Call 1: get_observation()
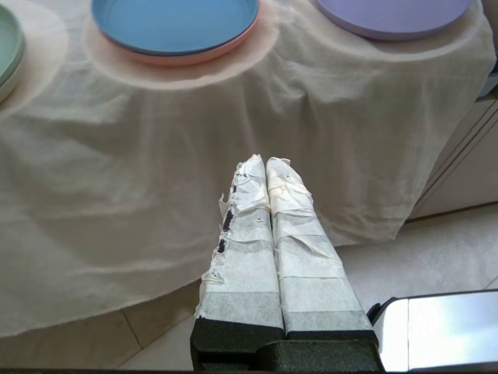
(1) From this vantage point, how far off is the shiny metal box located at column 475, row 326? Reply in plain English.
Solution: I'd estimate 19 in.
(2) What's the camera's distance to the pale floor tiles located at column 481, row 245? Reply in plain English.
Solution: 31 in, roughly.
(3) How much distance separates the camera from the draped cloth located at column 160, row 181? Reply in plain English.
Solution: Roughly 15 in.
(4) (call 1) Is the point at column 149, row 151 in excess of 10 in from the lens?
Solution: Yes
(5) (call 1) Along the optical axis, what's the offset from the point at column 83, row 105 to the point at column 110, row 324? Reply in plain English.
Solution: The point at column 110, row 324 is 13 in farther back.
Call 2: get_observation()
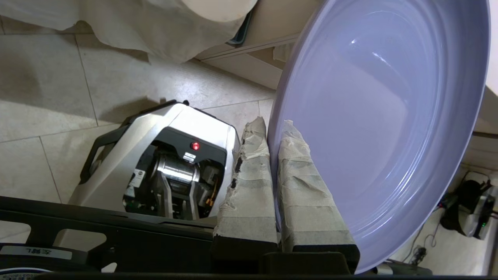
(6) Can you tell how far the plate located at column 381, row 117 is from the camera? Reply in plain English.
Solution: The depth is 7 in.
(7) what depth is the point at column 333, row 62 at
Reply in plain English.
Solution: It's about 6 in away.
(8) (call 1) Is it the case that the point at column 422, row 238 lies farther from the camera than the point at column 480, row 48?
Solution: Yes
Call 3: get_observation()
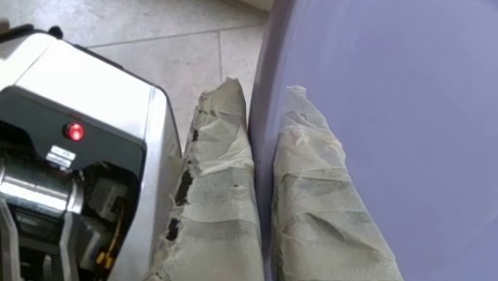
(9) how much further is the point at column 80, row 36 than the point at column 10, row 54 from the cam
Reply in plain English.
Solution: Just about 11 in.
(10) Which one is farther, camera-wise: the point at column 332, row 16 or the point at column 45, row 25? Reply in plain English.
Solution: The point at column 45, row 25, I'd say.
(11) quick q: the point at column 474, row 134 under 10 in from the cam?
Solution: Yes
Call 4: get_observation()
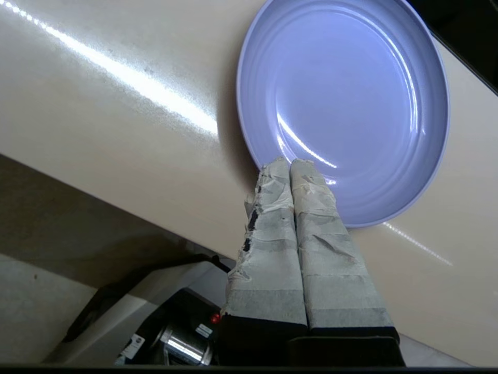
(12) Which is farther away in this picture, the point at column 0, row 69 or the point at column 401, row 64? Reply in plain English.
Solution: The point at column 401, row 64, I'd say.
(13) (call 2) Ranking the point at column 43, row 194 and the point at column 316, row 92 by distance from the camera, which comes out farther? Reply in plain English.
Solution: The farther one is the point at column 43, row 194.
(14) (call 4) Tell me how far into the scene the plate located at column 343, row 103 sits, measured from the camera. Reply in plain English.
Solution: That's 11 in.
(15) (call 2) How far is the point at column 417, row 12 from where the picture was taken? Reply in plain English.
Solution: Around 6 in.
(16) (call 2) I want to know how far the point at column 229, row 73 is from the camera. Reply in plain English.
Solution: Around 45 in.
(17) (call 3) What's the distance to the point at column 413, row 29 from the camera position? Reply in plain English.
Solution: Maybe 7 in.
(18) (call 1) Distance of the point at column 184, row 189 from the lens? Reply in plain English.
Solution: Maybe 16 in.
